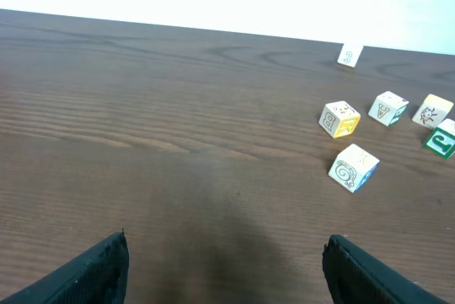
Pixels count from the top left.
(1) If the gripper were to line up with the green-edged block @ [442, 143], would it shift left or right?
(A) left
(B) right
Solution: B
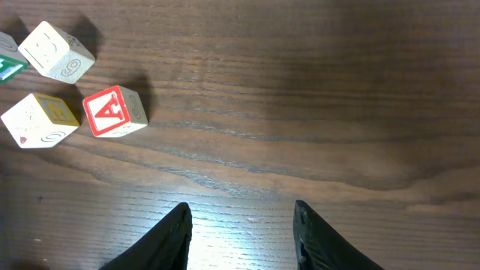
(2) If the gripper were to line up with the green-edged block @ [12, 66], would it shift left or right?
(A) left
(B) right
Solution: A
